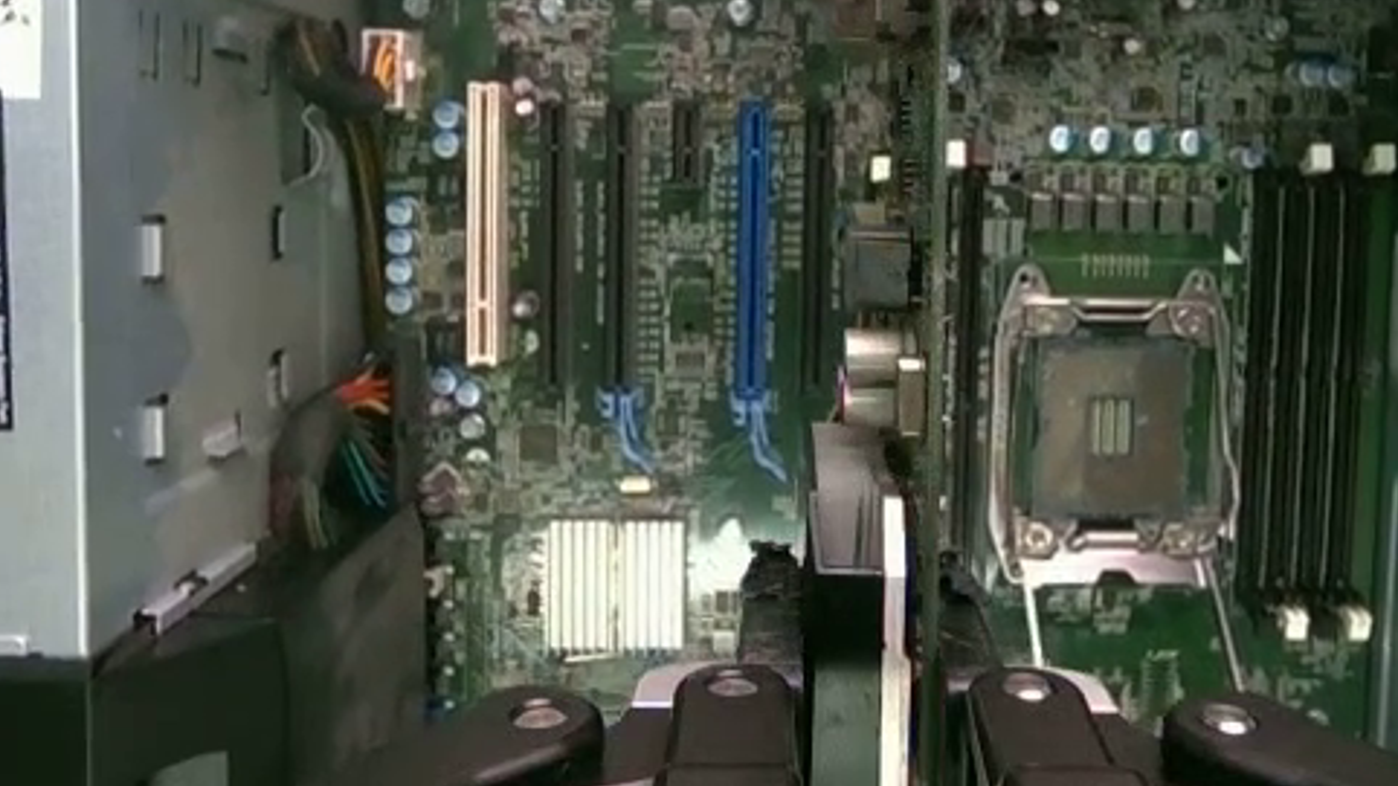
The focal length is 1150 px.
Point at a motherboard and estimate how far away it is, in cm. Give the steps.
Position in the image: (668, 187)
Opposite edges: (386, 299), (1378, 323)
Apparent span = √((1378 − 386)² + (323 − 299)²) = 992 px
True span ≈ 31.5 cm
Depth = focal length × true span / apparent span = 1150 × 31.5 / 992 = 36.5 cm
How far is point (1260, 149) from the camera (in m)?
0.363
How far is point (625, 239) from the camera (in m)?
0.359
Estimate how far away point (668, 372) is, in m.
0.361
